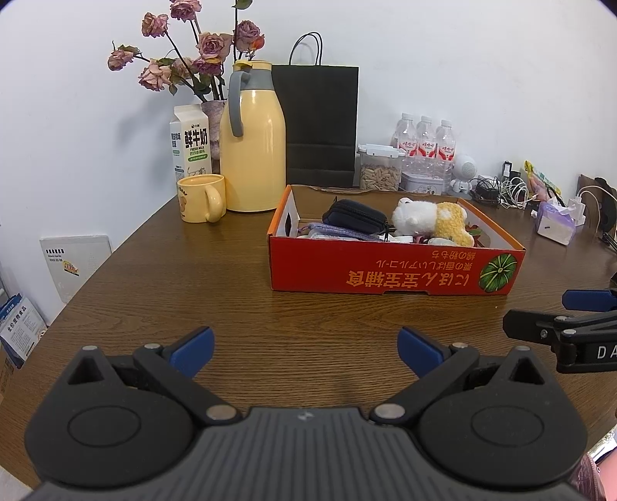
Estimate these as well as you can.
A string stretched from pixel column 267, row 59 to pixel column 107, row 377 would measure 0.819 m.
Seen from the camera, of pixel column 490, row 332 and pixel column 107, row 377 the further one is pixel column 490, row 332.
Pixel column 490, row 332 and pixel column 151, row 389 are 0.329 m apart.
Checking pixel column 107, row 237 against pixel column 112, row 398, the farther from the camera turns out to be pixel column 107, row 237.
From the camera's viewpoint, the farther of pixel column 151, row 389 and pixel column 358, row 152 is pixel column 358, row 152.
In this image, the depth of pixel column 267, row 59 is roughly 0.647 m.
